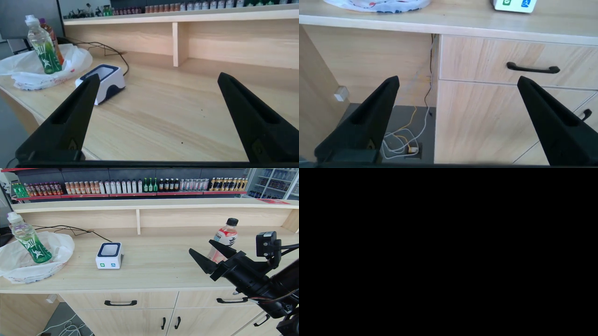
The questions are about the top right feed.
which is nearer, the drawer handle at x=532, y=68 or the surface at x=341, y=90 drawer handle at x=532, y=68
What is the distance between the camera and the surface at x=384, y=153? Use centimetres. 103.8
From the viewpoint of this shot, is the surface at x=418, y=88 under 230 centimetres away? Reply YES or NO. YES
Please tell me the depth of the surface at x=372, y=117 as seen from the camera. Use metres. 0.086
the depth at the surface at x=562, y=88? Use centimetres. 45.9
